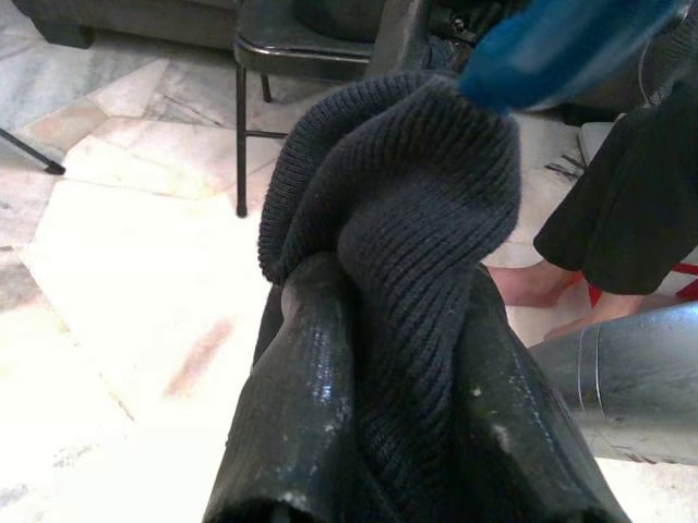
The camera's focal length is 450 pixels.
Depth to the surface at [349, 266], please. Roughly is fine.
0.07 metres.
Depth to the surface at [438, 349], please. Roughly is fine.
0.06 metres.
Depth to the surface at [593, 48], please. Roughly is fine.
0.07 metres.
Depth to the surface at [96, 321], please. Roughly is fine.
0.80 metres.
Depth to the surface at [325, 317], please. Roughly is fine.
0.06 metres.
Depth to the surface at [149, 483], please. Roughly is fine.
0.67 metres.
